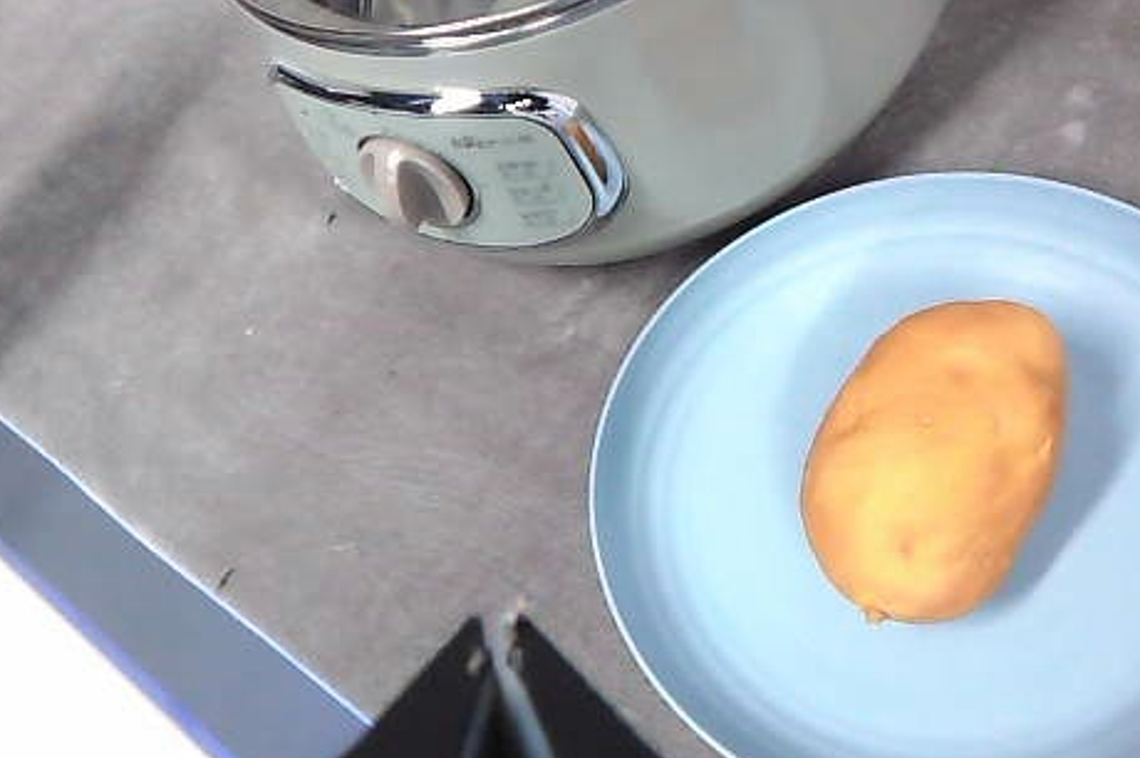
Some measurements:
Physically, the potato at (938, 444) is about 0.092 m in length.
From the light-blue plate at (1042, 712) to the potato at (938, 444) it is 0.084 m.
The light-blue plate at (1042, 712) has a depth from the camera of 0.306 m.
